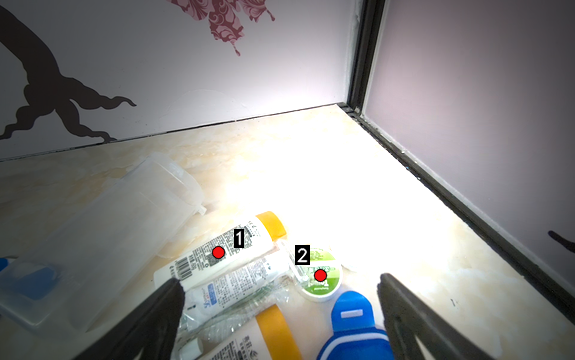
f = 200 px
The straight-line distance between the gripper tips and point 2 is 10.0 cm.
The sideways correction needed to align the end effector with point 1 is 5.9 cm to the left.
